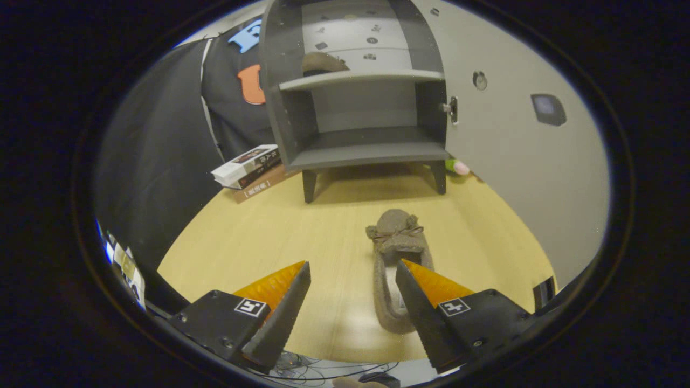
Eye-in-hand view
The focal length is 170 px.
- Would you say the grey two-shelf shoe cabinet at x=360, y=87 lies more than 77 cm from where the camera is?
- no
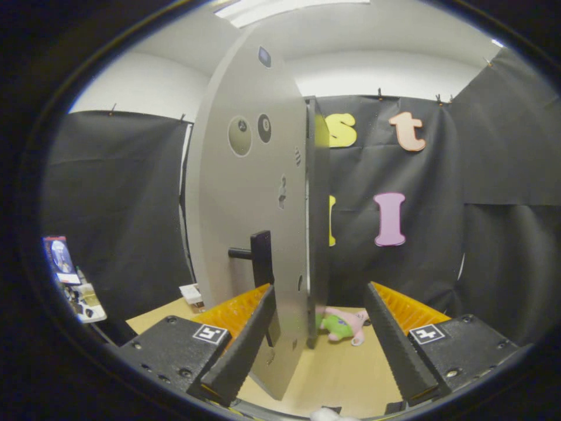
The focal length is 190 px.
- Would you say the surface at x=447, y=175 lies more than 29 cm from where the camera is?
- yes
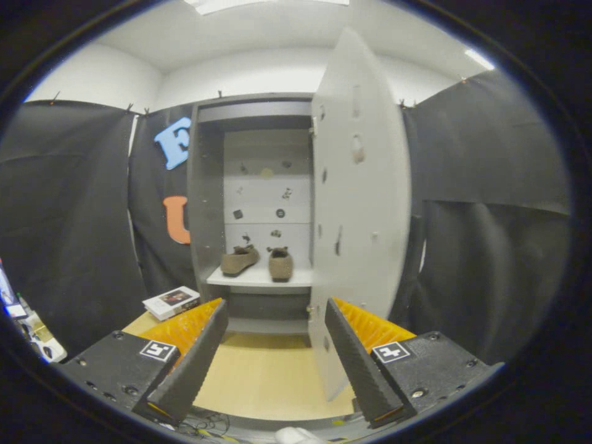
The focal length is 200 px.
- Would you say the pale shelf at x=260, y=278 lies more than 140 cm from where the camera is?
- no
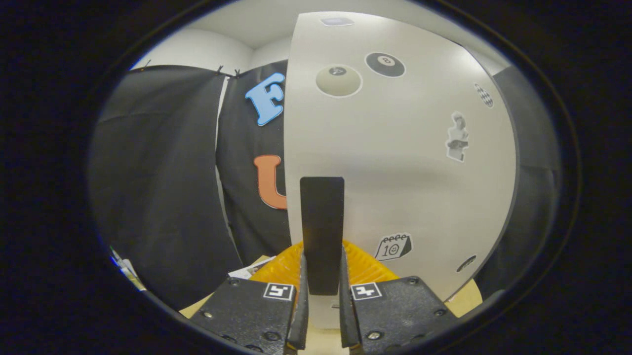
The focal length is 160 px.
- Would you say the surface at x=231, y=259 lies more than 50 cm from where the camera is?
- yes
